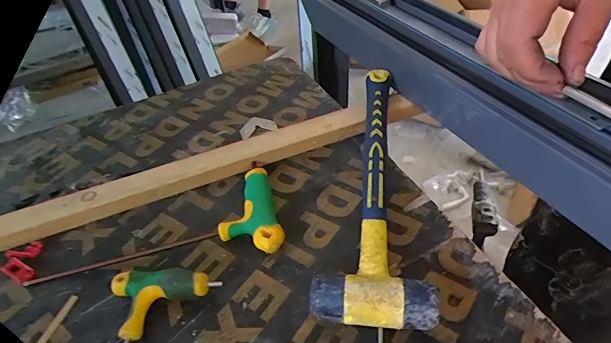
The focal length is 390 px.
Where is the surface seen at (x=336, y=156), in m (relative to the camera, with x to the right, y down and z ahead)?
(0.029, -0.014, 0.368)

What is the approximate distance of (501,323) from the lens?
24.6 cm

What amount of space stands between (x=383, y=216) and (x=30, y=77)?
262.3 cm

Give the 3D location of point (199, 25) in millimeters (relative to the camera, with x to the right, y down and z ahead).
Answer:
(-294, -404, 1079)

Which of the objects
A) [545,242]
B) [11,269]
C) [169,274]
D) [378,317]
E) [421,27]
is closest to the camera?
[378,317]

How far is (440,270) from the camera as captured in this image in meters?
0.276

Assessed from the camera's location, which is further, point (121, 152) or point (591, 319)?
point (591, 319)

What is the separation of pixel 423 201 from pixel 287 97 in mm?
204

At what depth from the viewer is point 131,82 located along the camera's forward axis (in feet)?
3.763

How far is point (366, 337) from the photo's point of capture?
0.244m

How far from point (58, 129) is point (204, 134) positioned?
0.175 meters

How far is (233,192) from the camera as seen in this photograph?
1.134 feet

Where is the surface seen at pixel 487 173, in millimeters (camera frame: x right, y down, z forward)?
(676, 9, 1442)

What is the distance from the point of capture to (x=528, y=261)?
58.5 cm

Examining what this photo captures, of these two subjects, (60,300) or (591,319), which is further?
(591,319)

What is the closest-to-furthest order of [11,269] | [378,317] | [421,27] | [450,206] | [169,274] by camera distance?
[378,317]
[169,274]
[11,269]
[421,27]
[450,206]

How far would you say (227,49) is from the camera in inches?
91.97

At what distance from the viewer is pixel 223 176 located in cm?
35.7

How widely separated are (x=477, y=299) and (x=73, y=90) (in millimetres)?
2583

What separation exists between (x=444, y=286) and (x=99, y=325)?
0.780ft

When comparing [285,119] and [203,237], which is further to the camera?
[285,119]

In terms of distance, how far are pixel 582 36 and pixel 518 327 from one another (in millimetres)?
197

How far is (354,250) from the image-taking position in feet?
0.964
